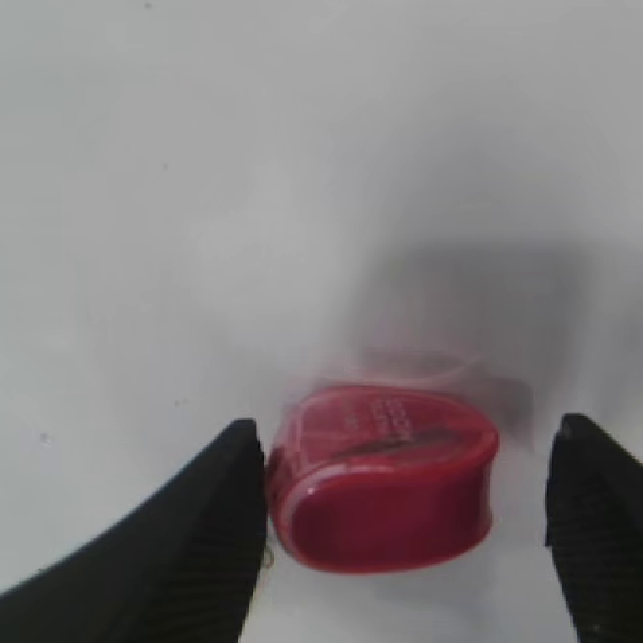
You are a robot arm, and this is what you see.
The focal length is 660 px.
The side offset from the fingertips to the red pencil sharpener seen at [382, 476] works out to 0.3 cm to the left.
